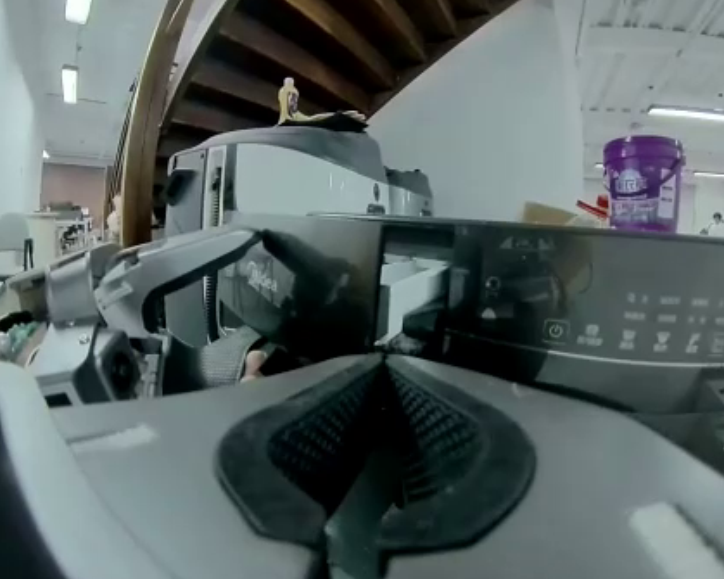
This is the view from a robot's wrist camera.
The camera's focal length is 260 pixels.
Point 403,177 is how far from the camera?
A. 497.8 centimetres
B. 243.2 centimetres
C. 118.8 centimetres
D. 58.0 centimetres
C. 118.8 centimetres

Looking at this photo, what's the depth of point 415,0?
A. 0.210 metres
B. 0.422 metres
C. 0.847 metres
C. 0.847 metres

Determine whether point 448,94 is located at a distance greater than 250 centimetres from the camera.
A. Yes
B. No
B. No

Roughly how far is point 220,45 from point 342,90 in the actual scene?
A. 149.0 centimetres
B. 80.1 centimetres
B. 80.1 centimetres

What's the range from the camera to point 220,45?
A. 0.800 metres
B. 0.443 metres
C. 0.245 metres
A. 0.800 metres

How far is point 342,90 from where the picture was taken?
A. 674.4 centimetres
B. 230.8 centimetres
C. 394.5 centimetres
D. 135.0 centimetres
D. 135.0 centimetres

